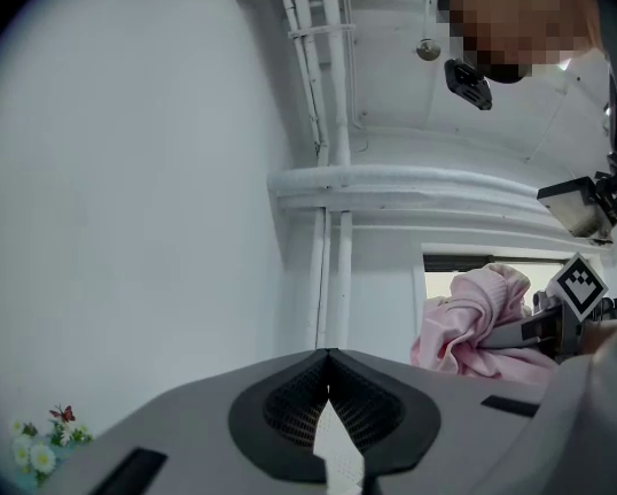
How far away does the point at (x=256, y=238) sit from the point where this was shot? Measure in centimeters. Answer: The depth is 103.7 cm.
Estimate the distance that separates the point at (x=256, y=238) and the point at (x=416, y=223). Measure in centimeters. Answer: They're about 131.9 cm apart.
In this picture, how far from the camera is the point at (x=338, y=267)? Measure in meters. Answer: The depth is 1.168 m.
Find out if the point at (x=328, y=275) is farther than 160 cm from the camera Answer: nope
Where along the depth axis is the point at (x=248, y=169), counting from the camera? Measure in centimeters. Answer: I'd estimate 93.5 cm.
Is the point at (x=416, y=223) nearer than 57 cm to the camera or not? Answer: nope
